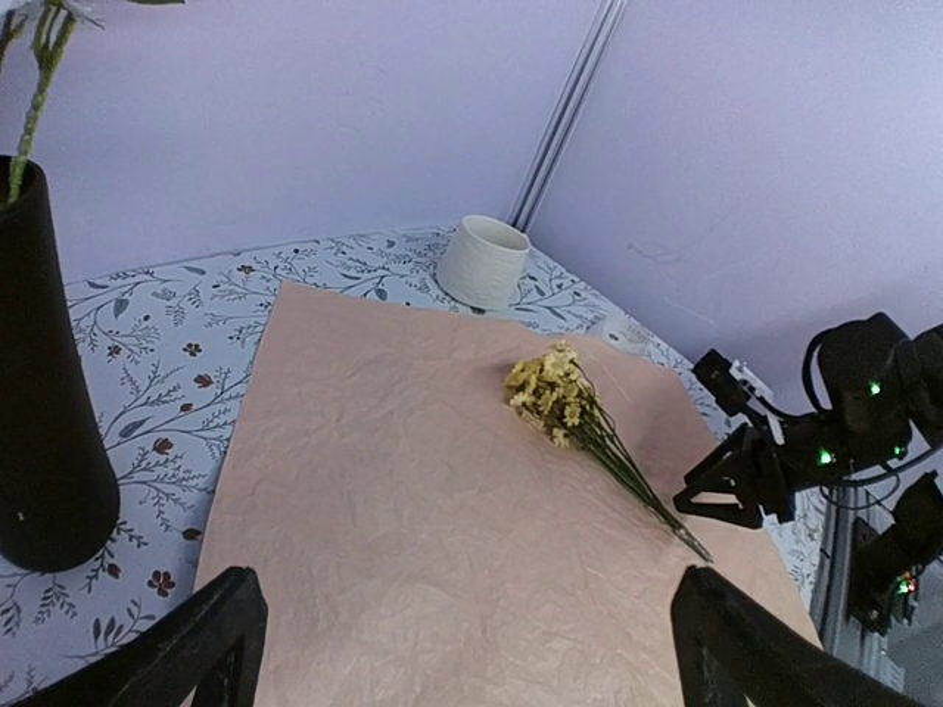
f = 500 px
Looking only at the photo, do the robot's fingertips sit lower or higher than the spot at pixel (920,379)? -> lower
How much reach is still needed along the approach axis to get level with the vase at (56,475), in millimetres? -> 74 mm
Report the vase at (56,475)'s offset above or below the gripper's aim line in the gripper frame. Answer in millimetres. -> 46 mm down
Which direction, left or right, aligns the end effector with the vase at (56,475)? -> left
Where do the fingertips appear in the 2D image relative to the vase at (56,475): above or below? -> below
